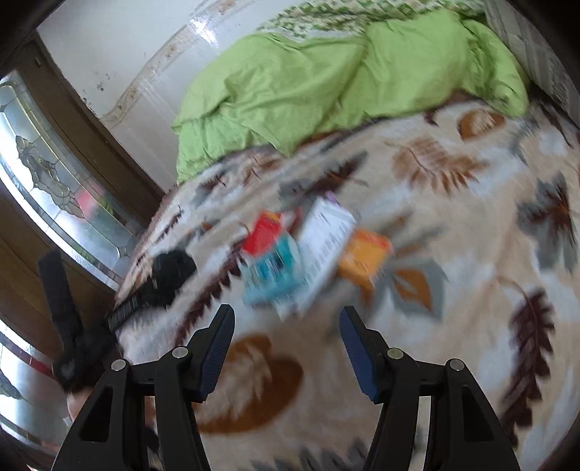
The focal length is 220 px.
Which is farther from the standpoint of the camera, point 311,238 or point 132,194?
point 132,194

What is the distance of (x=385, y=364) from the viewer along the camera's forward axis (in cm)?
7.0

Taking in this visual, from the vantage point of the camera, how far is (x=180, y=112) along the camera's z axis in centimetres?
60.1

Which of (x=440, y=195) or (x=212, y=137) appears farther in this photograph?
(x=212, y=137)

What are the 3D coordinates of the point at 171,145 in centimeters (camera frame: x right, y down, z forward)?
(-57.2, -52.5, 91.7)

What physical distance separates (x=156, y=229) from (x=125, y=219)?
442mm

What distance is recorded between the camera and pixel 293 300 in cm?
20.6

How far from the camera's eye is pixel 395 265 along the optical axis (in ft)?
0.65

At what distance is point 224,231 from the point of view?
1.181ft

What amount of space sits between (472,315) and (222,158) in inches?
26.06

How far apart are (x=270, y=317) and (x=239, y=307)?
0.160 ft

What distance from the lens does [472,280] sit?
0.467ft

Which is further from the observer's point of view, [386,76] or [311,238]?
[386,76]

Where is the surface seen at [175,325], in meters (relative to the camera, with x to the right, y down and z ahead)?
(-0.164, 0.112, 0.289)

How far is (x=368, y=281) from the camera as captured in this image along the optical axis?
0.614ft

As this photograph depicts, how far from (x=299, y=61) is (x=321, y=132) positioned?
0.605 feet

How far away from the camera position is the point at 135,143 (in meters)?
0.87

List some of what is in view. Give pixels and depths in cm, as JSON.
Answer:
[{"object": "white box", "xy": [326, 239], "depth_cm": 20.6}, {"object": "orange box", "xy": [366, 257], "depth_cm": 19.4}, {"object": "red box", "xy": [263, 234], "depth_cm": 29.3}, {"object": "black bag", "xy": [170, 272], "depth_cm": 21.9}]
